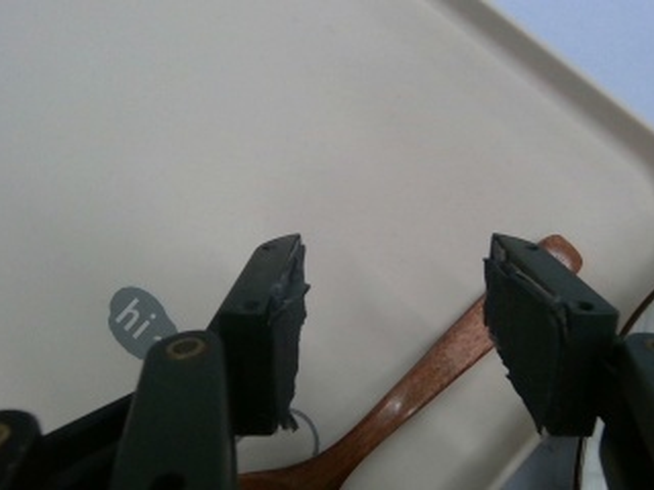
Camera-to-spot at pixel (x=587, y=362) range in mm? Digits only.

68

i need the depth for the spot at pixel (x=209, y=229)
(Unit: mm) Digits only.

169

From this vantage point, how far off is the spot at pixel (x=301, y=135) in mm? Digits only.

177

